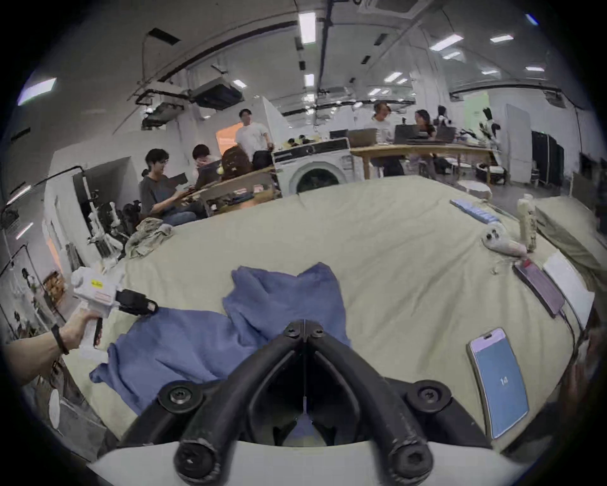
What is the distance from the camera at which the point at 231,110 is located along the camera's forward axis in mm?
4738

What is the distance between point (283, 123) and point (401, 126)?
654.6 centimetres

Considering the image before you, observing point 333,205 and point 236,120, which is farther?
point 236,120

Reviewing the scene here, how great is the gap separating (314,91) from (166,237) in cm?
799.7

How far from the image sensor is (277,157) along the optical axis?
1.26 meters

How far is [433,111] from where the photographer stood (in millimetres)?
3663

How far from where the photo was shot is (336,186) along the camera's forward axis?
3.190 feet

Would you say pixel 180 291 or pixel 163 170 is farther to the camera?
pixel 163 170

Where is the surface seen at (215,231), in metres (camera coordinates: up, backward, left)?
(0.055, -0.758, 0.400)

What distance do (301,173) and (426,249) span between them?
45.71 inches

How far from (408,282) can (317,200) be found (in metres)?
0.59

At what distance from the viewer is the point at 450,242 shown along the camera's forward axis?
1.062 ft

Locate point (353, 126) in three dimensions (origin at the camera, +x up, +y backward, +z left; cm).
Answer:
(501.5, -647.7, -213.1)

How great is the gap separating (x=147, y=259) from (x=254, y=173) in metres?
0.99

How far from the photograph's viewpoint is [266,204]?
0.96 m

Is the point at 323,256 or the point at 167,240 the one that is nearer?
the point at 323,256

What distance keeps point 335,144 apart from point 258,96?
5.71m

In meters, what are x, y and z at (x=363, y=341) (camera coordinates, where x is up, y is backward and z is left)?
(-0.129, -0.206, -0.079)

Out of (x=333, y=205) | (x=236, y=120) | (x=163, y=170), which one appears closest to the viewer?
(x=333, y=205)

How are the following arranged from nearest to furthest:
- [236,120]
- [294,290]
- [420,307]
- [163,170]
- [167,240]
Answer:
[420,307]
[294,290]
[167,240]
[163,170]
[236,120]

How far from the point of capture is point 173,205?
1.43 meters

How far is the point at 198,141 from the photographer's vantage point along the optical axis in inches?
186.72

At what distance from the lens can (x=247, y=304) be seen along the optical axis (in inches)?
11.28
